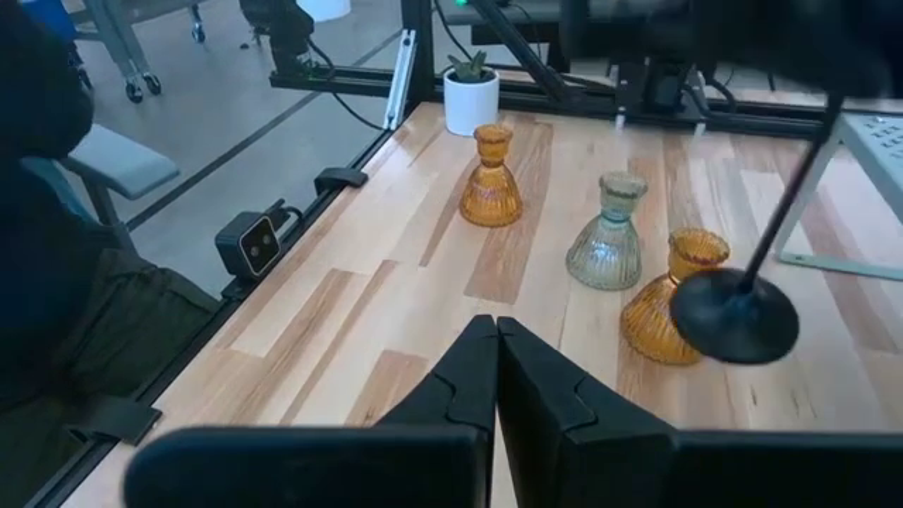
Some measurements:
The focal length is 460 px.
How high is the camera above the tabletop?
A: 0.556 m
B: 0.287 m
B: 0.287 m
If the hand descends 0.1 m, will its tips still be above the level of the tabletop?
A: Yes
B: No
A: Yes
